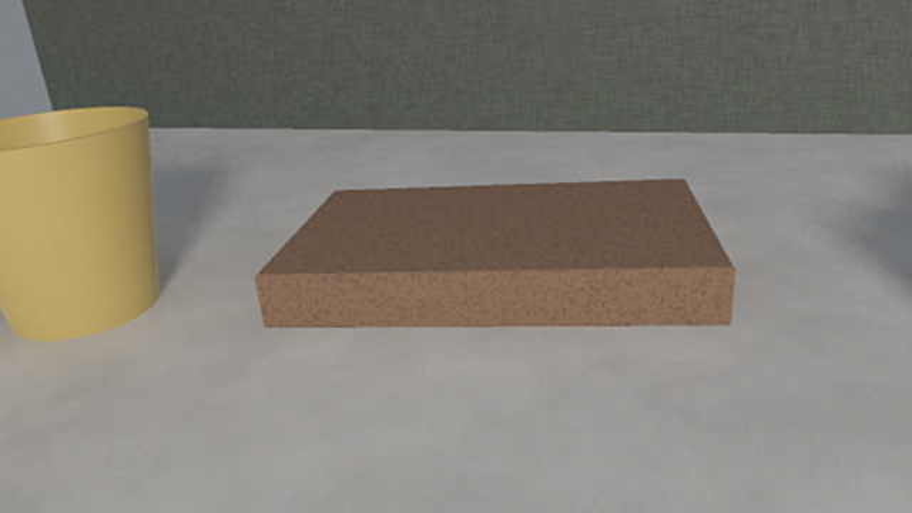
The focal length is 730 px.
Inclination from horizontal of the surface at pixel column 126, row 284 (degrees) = 81°
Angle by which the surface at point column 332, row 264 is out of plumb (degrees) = 90°
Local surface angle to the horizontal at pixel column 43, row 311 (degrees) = 81°
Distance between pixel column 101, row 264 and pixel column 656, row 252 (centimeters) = 22 cm
